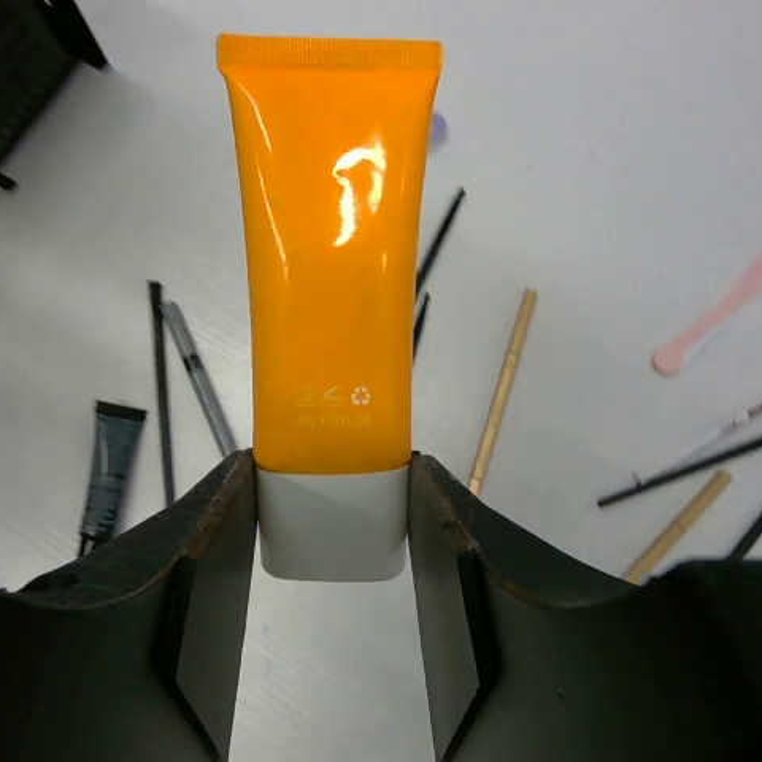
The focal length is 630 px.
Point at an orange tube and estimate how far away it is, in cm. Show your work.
Position in the image: (330, 115)
Edges: (314, 473), (329, 40)
Size in the image = √((329 - 314)² + (473 - 40)²) = 433 px
True size ≈ 8.9 cm
Distance from the camera = focal length · true size / size in the image = 630 · 8.9 / 433 = 12.9 cm
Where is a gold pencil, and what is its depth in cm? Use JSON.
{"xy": [524, 313], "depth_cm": 35.2}
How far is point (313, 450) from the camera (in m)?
0.134
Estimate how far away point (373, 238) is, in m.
0.127
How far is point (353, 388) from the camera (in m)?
0.132
